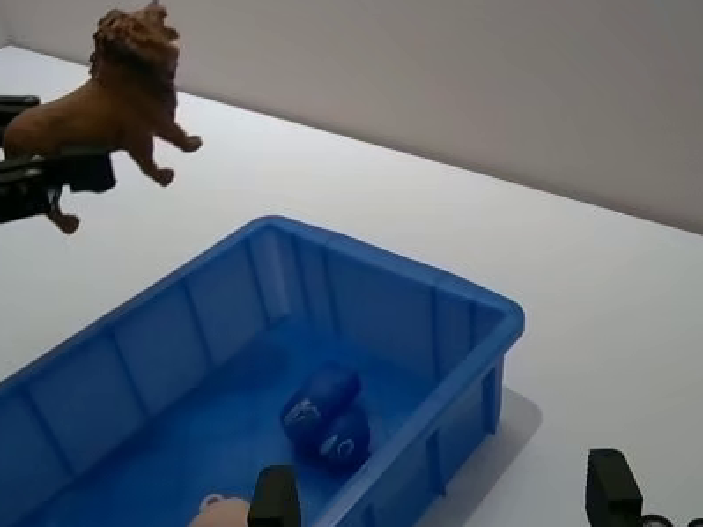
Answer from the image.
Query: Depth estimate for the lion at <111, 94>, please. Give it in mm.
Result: Around 304 mm.
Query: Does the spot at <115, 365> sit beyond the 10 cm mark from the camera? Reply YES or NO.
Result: YES.
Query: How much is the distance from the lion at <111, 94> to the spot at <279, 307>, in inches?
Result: Around 7.0 in.
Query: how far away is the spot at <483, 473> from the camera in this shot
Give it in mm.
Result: Around 337 mm.
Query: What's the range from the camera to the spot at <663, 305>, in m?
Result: Around 0.423 m.
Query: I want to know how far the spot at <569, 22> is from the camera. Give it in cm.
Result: Around 47.8 cm.
